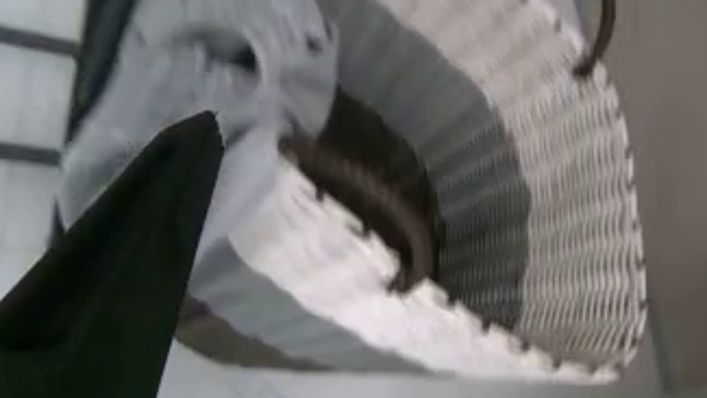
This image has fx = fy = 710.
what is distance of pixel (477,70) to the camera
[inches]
29.0 inches
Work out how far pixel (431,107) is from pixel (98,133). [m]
0.460 meters
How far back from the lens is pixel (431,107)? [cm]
80.8 centimeters
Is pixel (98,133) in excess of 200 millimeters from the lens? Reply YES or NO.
YES
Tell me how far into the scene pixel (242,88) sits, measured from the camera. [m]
0.377 meters
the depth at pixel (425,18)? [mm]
715 millimeters
